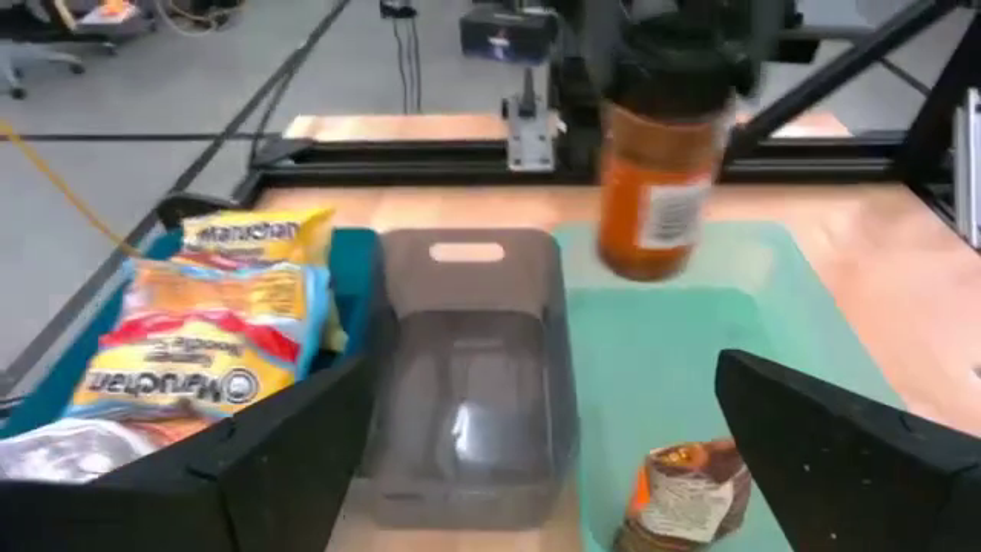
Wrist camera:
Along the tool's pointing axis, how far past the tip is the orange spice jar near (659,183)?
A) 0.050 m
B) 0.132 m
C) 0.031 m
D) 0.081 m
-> D)
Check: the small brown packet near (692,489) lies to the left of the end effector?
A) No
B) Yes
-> A)
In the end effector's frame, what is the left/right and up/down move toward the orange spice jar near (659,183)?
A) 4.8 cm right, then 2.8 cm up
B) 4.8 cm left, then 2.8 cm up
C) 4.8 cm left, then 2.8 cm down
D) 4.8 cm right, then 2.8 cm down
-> A)
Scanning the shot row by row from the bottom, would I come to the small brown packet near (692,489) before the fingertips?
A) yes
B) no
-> A)
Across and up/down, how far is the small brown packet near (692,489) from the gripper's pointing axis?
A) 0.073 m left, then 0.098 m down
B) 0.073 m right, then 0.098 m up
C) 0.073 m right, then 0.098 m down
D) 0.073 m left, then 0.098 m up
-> C)
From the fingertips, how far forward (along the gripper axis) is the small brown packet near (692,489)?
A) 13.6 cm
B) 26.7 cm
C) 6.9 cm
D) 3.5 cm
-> C)
